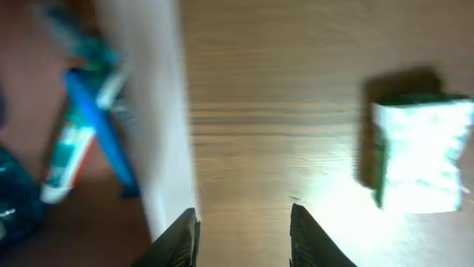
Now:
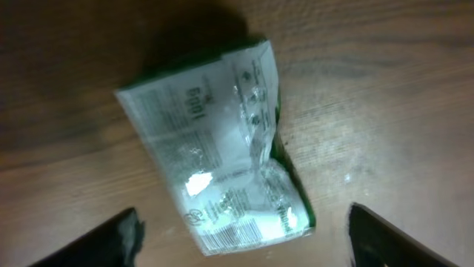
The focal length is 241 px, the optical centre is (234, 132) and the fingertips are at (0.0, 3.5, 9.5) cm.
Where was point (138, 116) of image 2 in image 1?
[396, 121]
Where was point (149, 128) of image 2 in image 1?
[399, 129]
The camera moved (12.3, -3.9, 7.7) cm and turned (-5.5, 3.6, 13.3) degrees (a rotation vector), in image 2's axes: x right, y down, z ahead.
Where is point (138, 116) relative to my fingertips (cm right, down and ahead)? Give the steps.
Same point in image 1: (396, 121)
Lens distortion: small
Without the rotation = (396, 121) rotated by (5.5, -3.6, -13.3) degrees = (368, 64)
Disparity in x = 368 - 138 = 230 px
Pixels from centre = 368 - 234 = 134 px
Depth = (focal length × move right - pixels from centre × move ahead) / disparity = (241 × 12.3 - 134 × 7.7) / 230 = (2964.3 - 1031.8) / 230 = 1932.5 / 230 = 8.4 cm
Right of the camera = (x - centre x) × depth / focal length = (138 - 234) × 8.4 / 241 = -3.3 cm
Down from the camera = (y - centre y) × depth / focal length = (116 - 132) × 8.4 / 241 = -0.6 cm
Offset = (right, down, depth) - fingertips = (-3.3, -0.6, 8.4) - (0.0, 3.5, 9.5) = (-3.3, -4.1, -1.1) cm
Between the fingers? no
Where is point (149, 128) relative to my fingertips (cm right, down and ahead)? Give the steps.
Same point in image 1: (399, 129)
Lens distortion: small
Without the rotation = (399, 129) rotated by (5.5, -3.6, -13.3) degrees = (372, 71)
Disparity in x = 372 - 149 = 223 px
Pixels from centre = 372 - 234 = 138 px
Depth = (focal length × move right - pixels from centre × move ahead) / disparity = (241 × 12.3 - 138 × 7.7) / 223 = (2964.3 - 1062.6) / 223 = 1901.7 / 223 = 8.5 cm
Right of the camera = (x - centre x) × depth / focal length = (149 - 234) × 8.5 / 241 = -3.0 cm
Down from the camera = (y - centre y) × depth / focal length = (128 - 132) × 8.5 / 241 = -0.1 cm
Offset = (right, down, depth) - fingertips = (-3.0, -0.1, 8.5) - (0.0, 3.5, 9.5) = (-3.0, -3.6, -1.0) cm
Between the fingers? no
